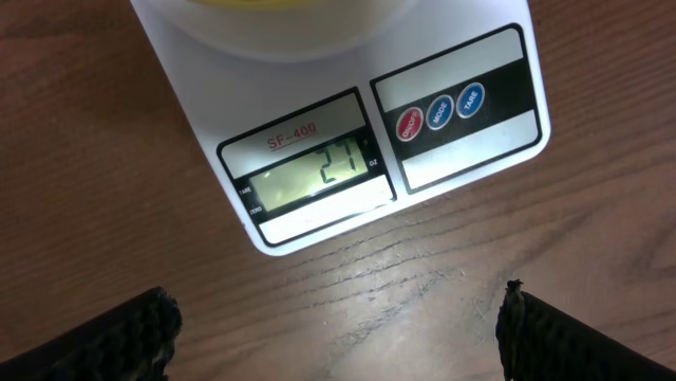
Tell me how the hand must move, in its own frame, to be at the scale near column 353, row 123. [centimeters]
Move the gripper 0.6cm to the right, 3.2cm up and 7.8cm forward.
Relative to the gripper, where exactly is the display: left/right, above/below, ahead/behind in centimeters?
Head 0.2cm to the left, 1.4cm up and 7.5cm forward.
